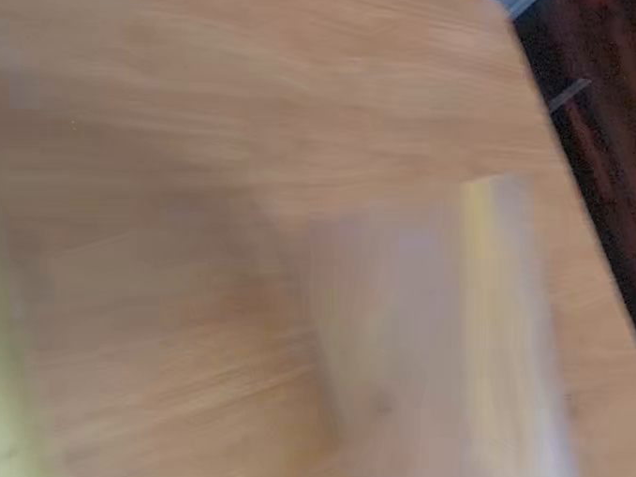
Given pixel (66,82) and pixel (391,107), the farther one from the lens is pixel (391,107).
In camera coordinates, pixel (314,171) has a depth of 41.8 cm.
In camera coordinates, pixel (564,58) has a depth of 63.7 cm.
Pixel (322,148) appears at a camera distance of 43.1 cm.
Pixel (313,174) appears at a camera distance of 41.5 cm.
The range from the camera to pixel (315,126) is 43.4 cm.
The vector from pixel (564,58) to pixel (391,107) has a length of 26.0 cm.
